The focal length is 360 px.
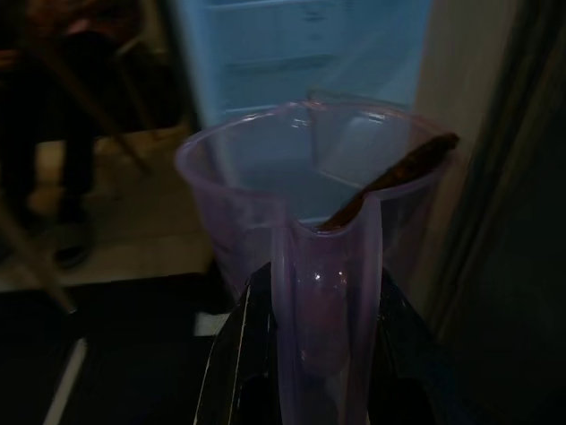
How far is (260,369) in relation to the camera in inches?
2.53

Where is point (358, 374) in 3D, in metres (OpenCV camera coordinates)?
(0.017, 0.037, 0.083)

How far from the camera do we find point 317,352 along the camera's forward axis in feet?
0.280

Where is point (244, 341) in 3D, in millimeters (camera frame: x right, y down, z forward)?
(-7, 24, 68)

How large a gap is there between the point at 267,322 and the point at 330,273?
19mm

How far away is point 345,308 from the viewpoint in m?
0.082

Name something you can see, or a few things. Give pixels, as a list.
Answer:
- brown strip (395, 177)

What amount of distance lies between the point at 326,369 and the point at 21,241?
944 mm

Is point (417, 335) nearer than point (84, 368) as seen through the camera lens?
Yes

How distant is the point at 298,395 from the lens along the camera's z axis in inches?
3.48

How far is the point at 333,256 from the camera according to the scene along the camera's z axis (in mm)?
84

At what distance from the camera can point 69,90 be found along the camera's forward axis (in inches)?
37.96

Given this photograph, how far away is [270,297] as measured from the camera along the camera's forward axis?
0.077 m

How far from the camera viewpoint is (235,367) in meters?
0.065

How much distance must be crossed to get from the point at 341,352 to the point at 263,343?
2.5 cm
